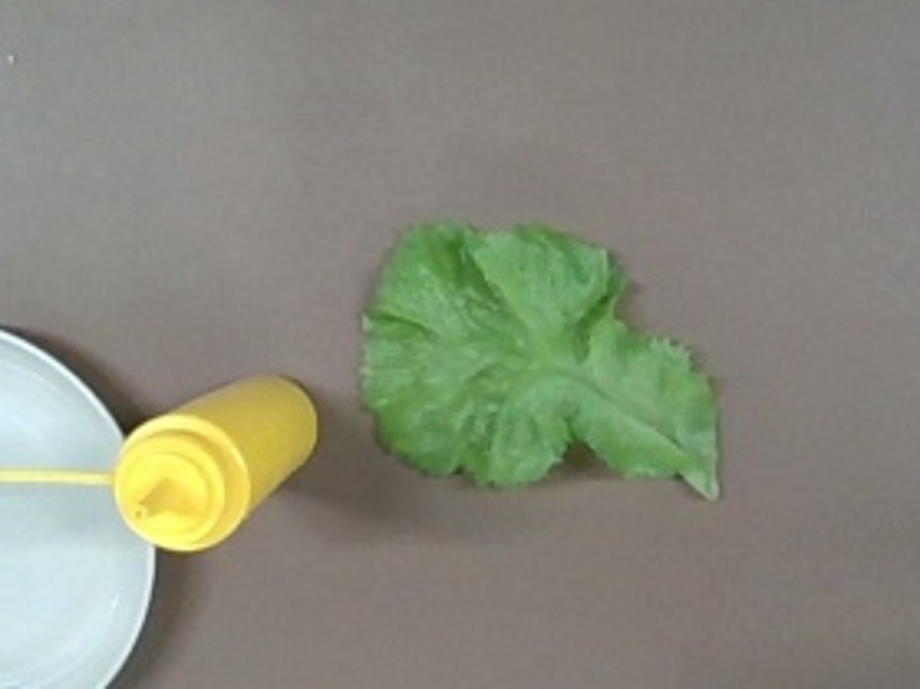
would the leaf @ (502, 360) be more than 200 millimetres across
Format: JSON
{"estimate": false}
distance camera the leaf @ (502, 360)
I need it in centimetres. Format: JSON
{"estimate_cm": 54.5}
